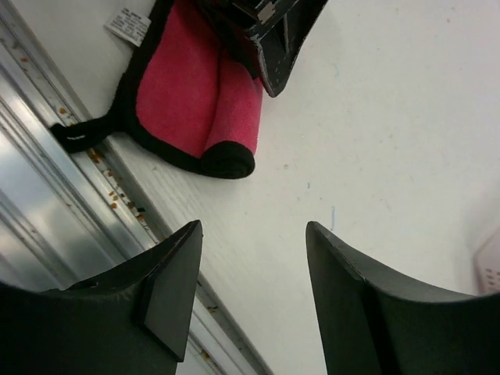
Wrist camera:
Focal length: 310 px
State the lateral offset of the small white tag near (x=129, y=25) with respect to the gripper tips. I need it in cm.
Answer: 8.6 cm left.
From the jaws, how far left or right is the red-faced cloth near (x=188, y=101) (cm)?
Answer: 4.6 cm left.
